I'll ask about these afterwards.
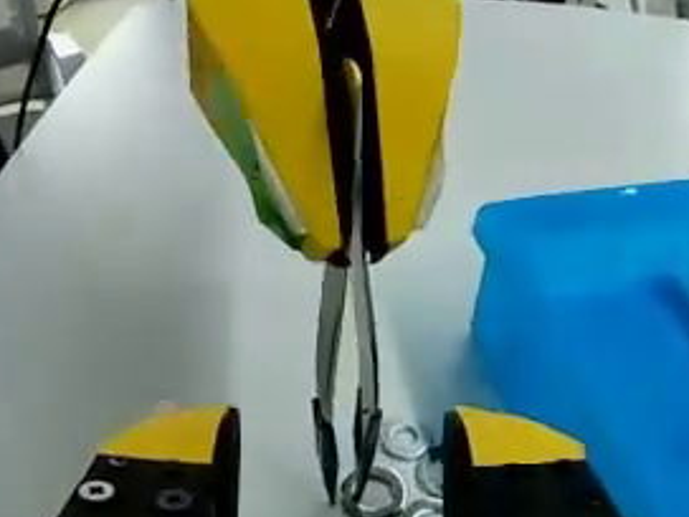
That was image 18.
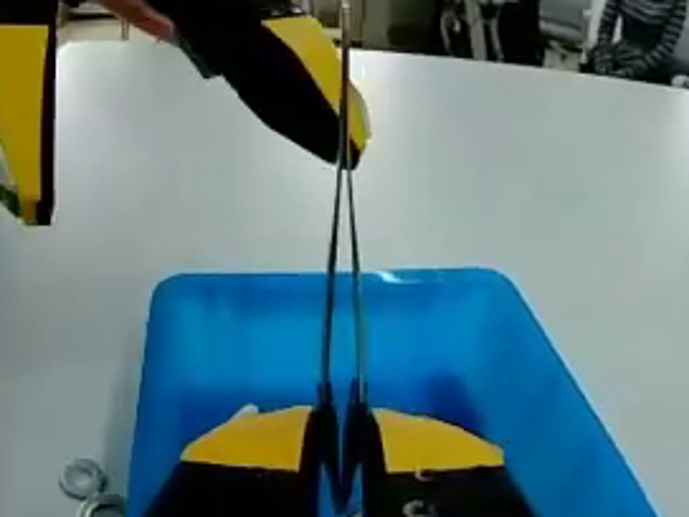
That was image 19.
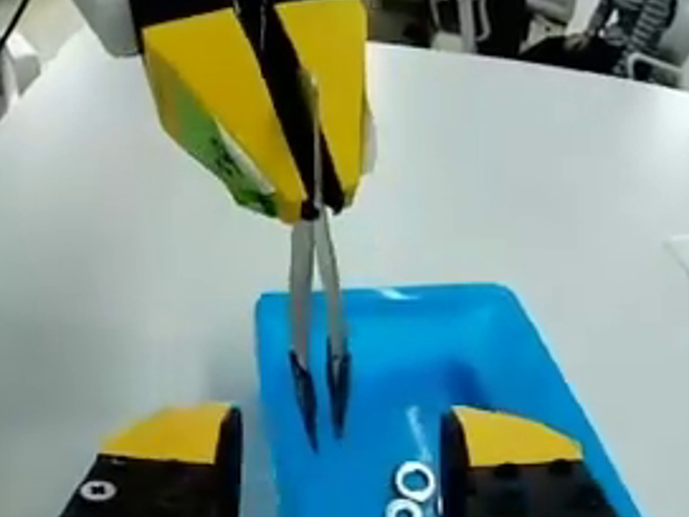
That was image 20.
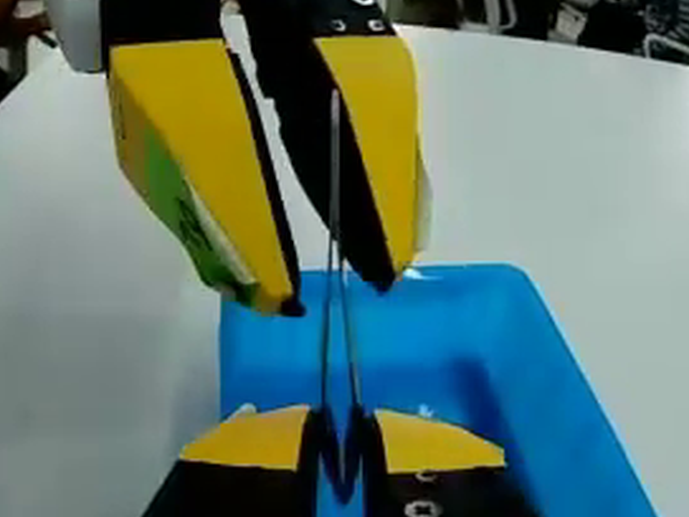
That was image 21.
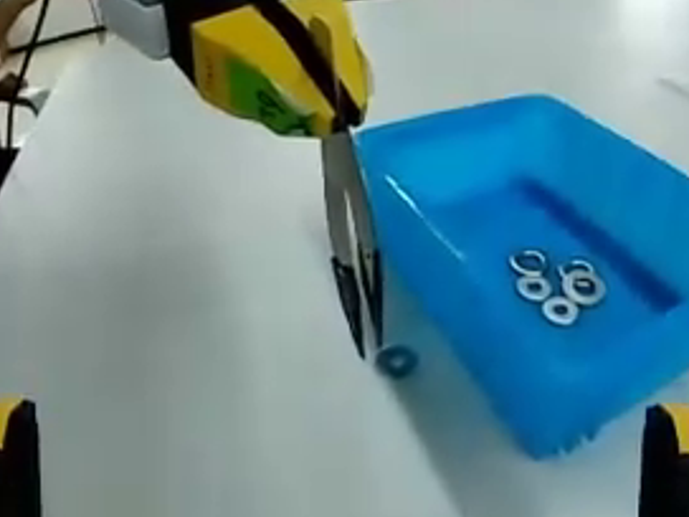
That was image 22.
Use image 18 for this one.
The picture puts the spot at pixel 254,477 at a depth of 149 mm.
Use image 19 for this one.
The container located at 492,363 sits 186 mm from the camera.
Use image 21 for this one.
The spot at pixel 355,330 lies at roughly 217 mm from the camera.
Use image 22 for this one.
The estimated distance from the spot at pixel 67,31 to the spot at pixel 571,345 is 4401 mm.
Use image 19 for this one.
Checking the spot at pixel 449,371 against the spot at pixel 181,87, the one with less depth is the spot at pixel 449,371.
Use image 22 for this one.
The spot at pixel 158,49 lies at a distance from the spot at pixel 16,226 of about 217 mm.
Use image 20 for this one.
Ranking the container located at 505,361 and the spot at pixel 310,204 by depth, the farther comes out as the container located at 505,361.
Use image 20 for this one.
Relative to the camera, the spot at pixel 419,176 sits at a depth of 431 mm.
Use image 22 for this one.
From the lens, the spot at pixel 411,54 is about 503 mm away.
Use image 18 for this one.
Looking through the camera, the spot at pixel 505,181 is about 283 mm away.
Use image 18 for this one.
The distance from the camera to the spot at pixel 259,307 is 205 mm.
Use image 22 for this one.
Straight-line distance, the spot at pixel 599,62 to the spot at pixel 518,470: 448 mm.
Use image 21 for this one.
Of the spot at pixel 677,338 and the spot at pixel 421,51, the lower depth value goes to the spot at pixel 677,338.
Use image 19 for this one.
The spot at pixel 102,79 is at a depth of 485 mm.
